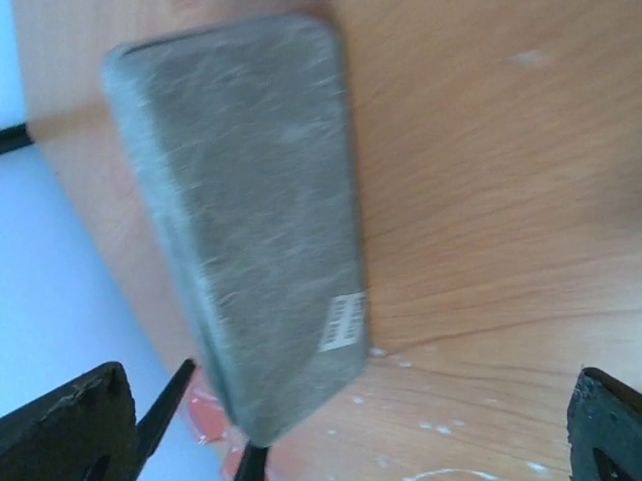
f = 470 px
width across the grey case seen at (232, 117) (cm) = 6.9
